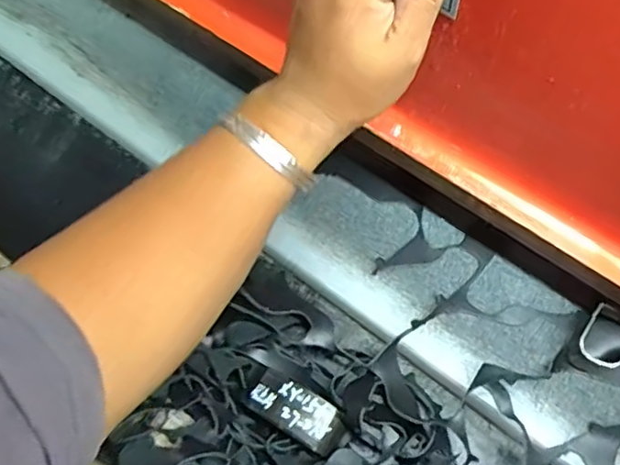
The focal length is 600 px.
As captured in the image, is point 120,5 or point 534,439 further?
point 120,5

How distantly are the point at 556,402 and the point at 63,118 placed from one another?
508 mm

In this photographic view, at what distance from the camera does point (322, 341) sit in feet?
1.568

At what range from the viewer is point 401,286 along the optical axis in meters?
0.487

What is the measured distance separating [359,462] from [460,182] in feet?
0.720

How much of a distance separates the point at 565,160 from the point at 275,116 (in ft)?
0.666

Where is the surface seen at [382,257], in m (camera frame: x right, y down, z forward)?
(0.063, 0.020, 0.497)

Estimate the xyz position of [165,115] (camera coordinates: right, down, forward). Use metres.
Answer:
(-0.130, -0.109, 0.572)

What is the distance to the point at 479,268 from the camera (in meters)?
0.491

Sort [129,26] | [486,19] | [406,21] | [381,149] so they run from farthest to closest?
[129,26], [381,149], [486,19], [406,21]

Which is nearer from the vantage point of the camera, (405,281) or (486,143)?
(486,143)

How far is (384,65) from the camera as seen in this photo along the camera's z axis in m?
0.299

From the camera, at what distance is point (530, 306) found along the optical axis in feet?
1.562

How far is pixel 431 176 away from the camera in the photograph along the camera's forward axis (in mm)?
466

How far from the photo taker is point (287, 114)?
32.3 centimetres

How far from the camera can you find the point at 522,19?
1.059 feet

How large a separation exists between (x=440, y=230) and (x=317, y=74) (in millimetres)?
241

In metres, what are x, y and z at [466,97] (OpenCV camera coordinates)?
(0.110, -0.094, 0.405)

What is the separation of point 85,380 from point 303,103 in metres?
0.168

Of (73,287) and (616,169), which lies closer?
(73,287)

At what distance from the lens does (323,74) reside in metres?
0.305

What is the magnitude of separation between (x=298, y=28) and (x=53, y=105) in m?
0.383

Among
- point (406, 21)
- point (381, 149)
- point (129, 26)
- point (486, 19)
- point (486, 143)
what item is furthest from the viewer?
point (129, 26)
